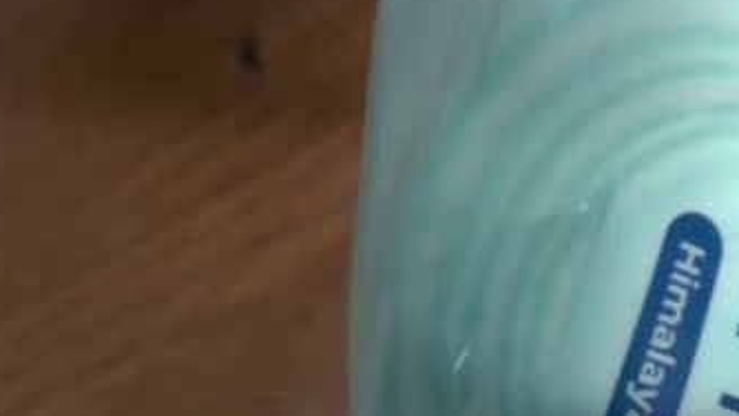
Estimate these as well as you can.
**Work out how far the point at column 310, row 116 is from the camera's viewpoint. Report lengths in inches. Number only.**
12.4

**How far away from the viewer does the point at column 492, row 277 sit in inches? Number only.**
2.3

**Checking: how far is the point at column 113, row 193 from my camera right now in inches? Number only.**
12.4

